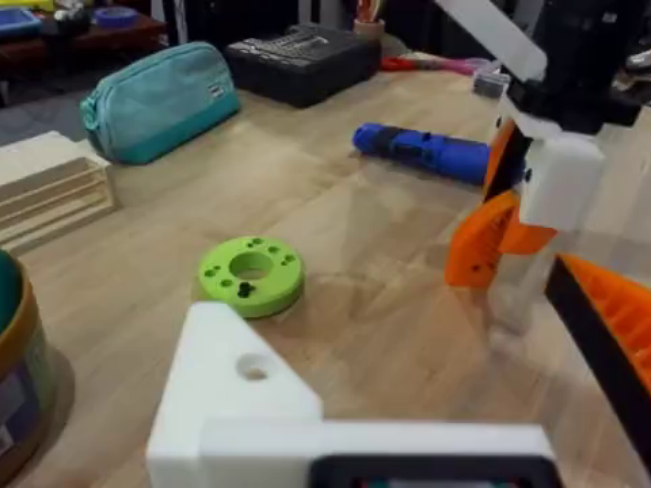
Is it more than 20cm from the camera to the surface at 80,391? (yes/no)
Yes
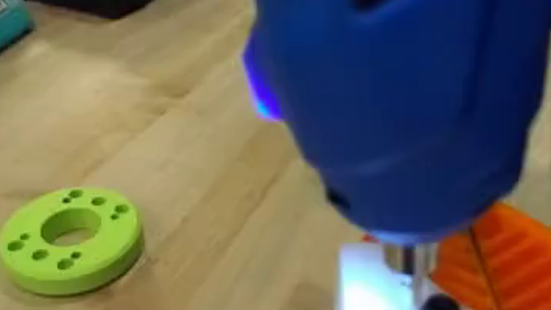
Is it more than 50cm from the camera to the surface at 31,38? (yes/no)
Yes
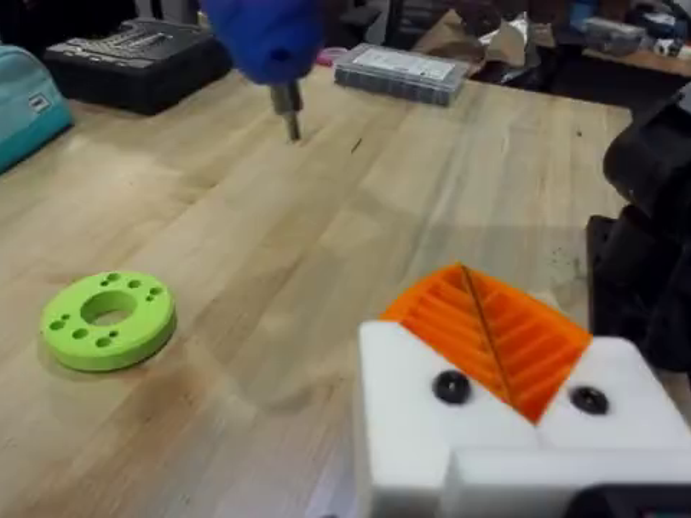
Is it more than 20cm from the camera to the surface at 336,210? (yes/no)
Yes
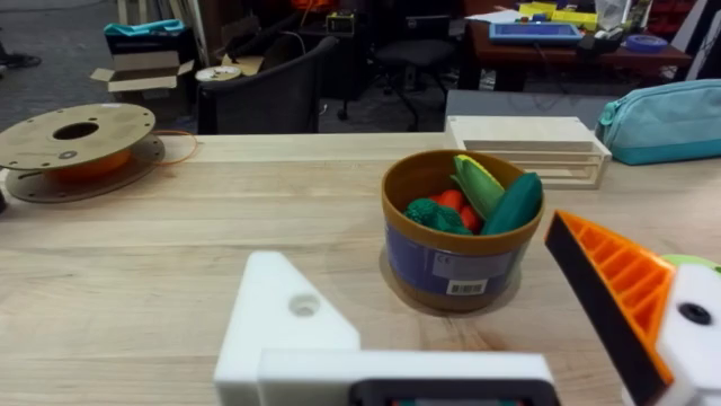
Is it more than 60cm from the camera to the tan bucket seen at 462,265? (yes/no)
No
